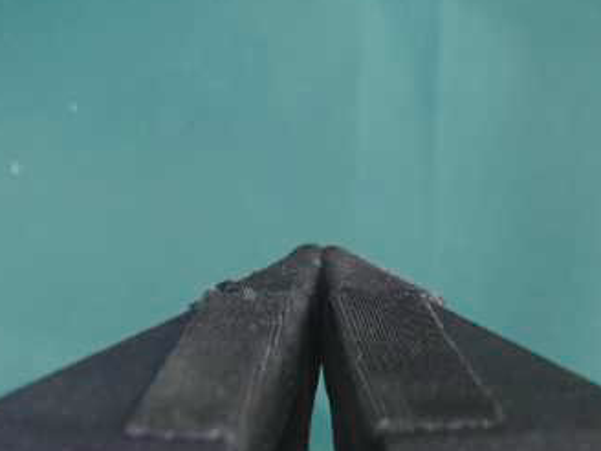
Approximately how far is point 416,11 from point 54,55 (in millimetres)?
136

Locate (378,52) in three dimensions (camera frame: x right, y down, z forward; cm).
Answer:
(2.9, -6.5, 43.9)

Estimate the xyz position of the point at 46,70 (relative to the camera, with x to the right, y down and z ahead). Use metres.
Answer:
(-0.094, -0.057, 0.433)

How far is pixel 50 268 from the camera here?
44.1cm

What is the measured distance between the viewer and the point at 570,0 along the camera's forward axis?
44.1 centimetres

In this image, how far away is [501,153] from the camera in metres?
0.45

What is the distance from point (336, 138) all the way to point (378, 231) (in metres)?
0.04

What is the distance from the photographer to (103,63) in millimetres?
433

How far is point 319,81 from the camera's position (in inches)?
17.28

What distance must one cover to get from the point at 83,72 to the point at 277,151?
0.255ft

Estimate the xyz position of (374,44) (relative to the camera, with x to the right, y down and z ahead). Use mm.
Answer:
(28, -68, 438)

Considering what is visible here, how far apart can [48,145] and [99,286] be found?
0.06m

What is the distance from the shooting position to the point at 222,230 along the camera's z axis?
0.44 meters

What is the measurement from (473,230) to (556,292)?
0.135 ft

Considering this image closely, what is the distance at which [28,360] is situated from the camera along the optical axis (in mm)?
444

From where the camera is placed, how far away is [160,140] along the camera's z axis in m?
0.44

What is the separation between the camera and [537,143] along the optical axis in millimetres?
447
